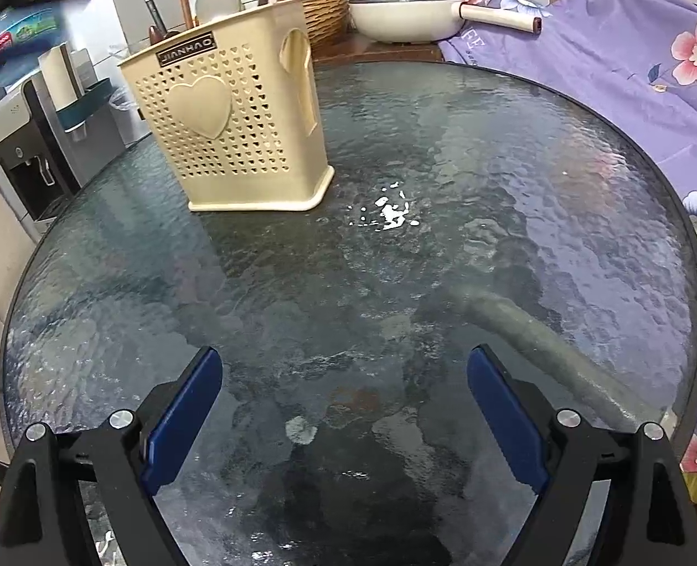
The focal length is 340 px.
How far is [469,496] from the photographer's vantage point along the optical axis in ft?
0.387

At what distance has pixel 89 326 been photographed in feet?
0.703

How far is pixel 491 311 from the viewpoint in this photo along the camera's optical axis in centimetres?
17.6

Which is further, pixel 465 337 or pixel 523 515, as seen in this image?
pixel 465 337

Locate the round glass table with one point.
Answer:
(454, 229)

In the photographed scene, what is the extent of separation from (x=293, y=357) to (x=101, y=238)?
0.905 feet

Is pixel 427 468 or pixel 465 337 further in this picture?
pixel 465 337

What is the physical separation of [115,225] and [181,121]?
0.174m

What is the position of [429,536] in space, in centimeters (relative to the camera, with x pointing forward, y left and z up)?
(10.9, -3.4, -10.6)

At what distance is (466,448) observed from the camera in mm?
133

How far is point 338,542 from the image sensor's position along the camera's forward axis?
0.373ft

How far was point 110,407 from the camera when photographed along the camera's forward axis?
166 millimetres

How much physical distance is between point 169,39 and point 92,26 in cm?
89.3

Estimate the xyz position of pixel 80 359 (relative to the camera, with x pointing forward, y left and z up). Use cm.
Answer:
(19.3, 20.0, -6.3)

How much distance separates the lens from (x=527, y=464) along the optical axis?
0.067 meters

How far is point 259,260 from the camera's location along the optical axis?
0.231 meters

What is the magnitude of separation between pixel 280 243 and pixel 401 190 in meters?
0.102

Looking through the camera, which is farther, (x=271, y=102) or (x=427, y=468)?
(x=271, y=102)
